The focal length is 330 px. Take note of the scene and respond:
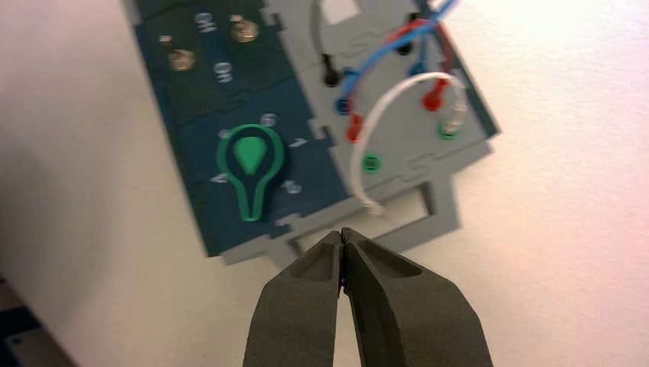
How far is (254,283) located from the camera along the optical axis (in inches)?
12.19

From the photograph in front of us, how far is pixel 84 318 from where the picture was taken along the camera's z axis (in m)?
0.327

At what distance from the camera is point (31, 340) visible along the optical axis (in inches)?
17.08

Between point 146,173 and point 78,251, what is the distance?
10.8 cm

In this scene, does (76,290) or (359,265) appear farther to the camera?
(76,290)

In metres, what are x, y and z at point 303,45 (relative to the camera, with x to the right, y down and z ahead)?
(-0.015, -0.102, 0.241)

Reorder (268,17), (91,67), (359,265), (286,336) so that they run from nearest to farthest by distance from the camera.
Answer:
(286,336) → (359,265) → (268,17) → (91,67)

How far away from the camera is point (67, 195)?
13.65 inches

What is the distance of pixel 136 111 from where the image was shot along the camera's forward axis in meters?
0.350

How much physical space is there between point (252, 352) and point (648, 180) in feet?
1.193

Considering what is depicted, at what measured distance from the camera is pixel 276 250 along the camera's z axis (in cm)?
22.3

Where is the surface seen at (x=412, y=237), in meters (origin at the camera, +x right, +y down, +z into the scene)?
(0.058, 0.036, 0.213)

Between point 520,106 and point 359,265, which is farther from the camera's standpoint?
point 520,106

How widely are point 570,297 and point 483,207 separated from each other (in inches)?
4.02

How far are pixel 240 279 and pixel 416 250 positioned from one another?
0.168 m

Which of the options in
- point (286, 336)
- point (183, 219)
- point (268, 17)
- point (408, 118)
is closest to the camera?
point (286, 336)

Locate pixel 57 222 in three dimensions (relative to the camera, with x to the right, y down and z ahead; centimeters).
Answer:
(-28.3, 4.4, 34.4)

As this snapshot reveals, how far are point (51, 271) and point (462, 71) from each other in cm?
43.3

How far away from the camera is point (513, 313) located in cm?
27.8

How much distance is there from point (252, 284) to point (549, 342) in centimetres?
26.3

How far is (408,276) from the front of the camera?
9.1 cm

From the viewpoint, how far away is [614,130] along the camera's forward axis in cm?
28.7

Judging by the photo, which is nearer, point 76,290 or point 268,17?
point 268,17
